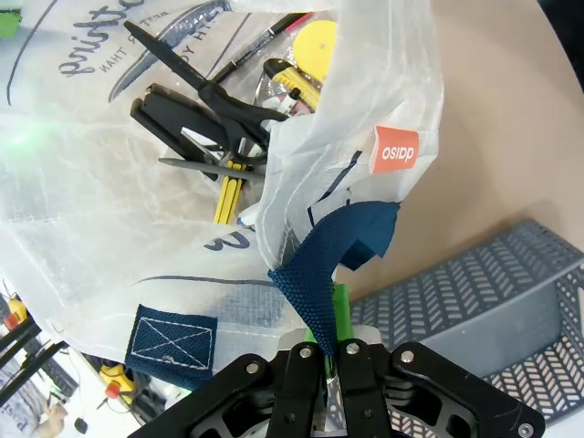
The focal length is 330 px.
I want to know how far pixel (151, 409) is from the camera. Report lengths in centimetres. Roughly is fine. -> 79cm from the camera.
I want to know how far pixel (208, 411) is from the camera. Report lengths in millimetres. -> That's 79mm.
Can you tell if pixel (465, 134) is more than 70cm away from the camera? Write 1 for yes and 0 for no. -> 0
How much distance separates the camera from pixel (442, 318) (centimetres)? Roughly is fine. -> Roughly 27cm.
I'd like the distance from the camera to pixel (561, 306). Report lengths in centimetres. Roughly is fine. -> About 33cm from the camera.
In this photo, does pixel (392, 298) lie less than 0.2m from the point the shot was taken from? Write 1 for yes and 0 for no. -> 0
